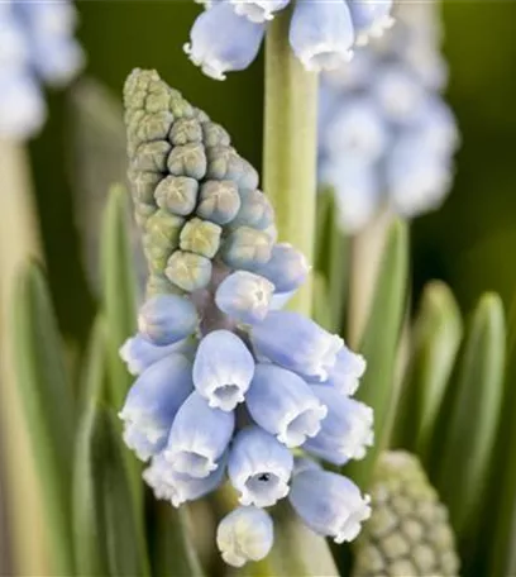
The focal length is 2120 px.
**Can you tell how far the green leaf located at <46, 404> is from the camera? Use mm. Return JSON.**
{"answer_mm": 171}

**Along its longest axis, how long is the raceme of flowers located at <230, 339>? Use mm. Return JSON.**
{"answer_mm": 32}

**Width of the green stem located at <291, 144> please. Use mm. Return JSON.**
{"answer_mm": 4}

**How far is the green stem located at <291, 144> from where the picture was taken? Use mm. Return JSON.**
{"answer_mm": 148}

